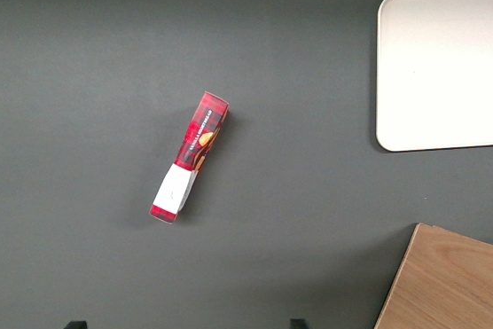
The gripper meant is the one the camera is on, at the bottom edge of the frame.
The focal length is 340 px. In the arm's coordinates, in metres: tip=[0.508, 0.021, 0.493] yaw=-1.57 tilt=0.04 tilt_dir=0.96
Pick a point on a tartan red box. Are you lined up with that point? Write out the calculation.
Tartan red box: pixel (210, 113)
Going straight down, the gripper lands at: (211, 202)
Error right in the image ~ 0.002 m
Error up in the image ~ 0.146 m
Image right, in the arm's axes = (cos(yaw), sin(yaw)) = (cos(-1.57), sin(-1.57)) = (0.001, -1.000)
Image up, in the arm's axes = (-sin(yaw), cos(yaw)) = (1.000, 0.001)
Move = error right * image right + error up * image up = 0.002 * (0.001, -1.000) + 0.146 * (1.000, 0.001) = (0.146, -0.002) m
Target = tip + move = (0.508, 0.021) + (0.146, -0.002) = (0.654, 0.019) m
Length of the move = sqrt(0.146**2 + (-0.002)**2) = 0.146 m
Lined up (within 0.02 m)? 0.146 >= 0.02, so no
